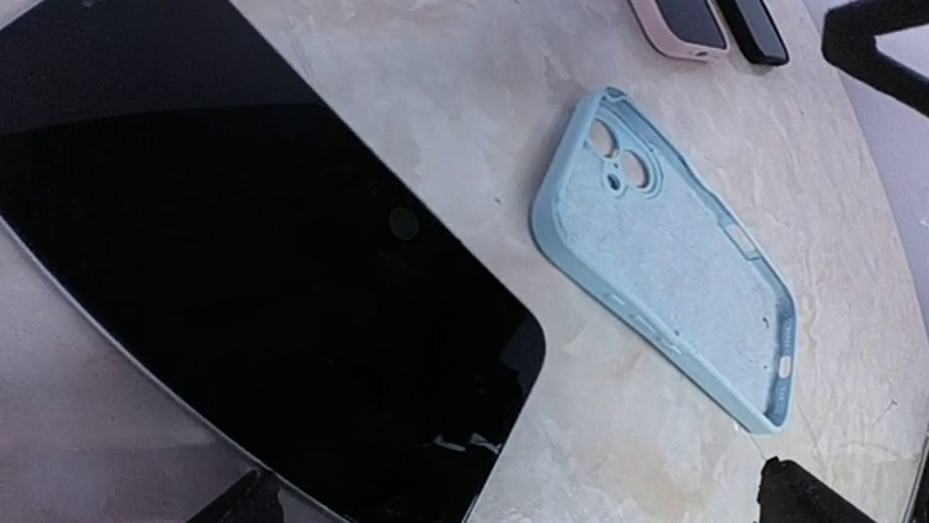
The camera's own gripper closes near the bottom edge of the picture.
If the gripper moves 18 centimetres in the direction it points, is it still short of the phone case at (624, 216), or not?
No.

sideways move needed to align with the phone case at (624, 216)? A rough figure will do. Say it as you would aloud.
Right: four centimetres.

